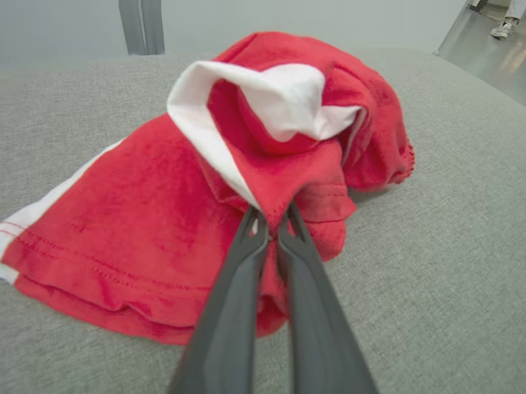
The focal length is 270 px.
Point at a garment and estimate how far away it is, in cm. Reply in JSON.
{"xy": [277, 132], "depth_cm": 10.6}
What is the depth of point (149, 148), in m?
0.16
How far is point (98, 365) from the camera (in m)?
0.11
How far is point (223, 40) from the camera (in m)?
0.62
